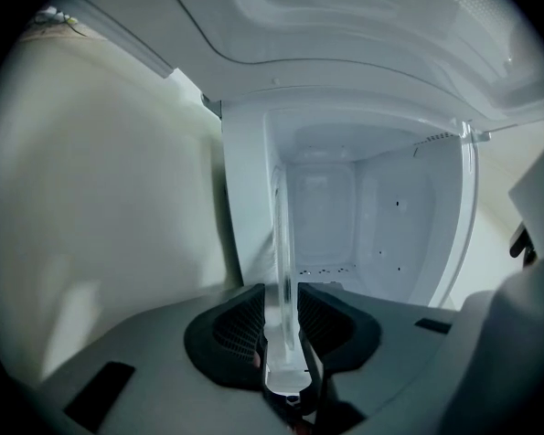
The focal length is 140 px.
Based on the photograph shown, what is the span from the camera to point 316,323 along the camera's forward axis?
70mm

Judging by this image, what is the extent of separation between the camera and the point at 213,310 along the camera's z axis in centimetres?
6.1

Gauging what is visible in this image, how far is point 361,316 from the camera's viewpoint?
46mm

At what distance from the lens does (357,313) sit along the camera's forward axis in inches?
1.93

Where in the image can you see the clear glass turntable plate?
(282, 239)
